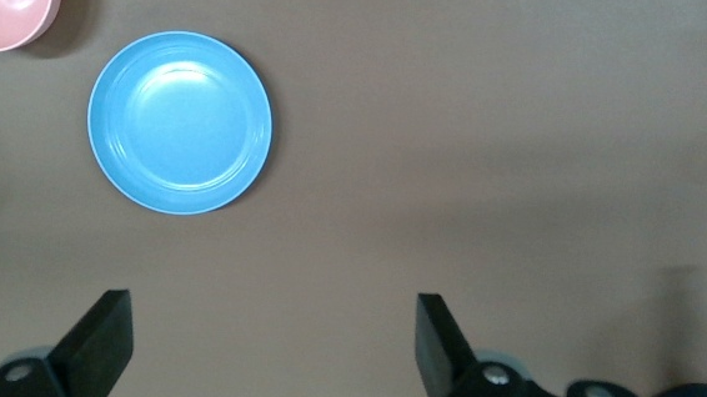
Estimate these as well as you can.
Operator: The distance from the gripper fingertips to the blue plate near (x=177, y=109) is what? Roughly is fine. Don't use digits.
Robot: sixteen inches
